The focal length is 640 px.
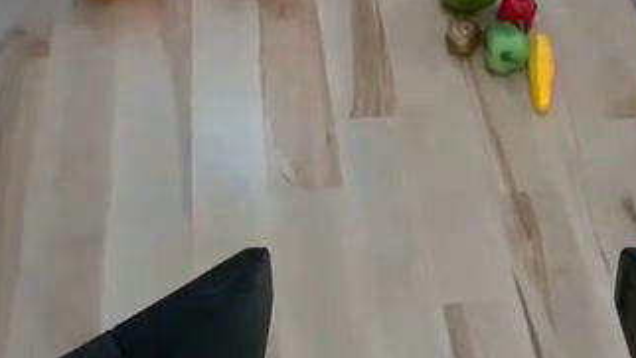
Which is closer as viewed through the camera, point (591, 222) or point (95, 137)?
point (591, 222)

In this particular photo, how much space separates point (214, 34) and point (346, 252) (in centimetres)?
18.4

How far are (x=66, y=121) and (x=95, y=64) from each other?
0.153 feet

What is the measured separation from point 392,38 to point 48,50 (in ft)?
0.742

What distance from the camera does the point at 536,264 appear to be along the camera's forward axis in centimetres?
35.6

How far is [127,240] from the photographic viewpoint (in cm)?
36.9

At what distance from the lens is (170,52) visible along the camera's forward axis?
44.0cm

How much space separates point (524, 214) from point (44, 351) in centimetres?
26.7

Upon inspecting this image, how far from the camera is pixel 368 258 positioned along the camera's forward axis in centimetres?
36.0

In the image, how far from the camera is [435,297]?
13.65 inches

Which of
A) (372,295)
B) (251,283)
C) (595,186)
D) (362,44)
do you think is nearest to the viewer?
(251,283)

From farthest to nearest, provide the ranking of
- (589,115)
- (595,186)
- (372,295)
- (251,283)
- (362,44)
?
1. (362,44)
2. (589,115)
3. (595,186)
4. (372,295)
5. (251,283)

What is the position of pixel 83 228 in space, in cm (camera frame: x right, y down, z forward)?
(-12.7, 2.7, 37.3)

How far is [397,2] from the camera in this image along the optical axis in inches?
18.29

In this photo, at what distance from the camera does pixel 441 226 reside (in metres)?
0.369

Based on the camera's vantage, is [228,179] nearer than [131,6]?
Yes

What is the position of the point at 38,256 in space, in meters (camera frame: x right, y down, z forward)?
(-0.147, 0.041, 0.365)

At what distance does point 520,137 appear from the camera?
0.401 metres

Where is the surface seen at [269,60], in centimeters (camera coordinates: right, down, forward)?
(-3.1, -7.9, 43.6)

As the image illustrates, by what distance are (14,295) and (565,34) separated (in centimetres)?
38.5

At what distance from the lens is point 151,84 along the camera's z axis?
16.80 inches

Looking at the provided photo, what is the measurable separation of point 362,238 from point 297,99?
0.107 meters

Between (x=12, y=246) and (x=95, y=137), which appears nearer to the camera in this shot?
(x=12, y=246)
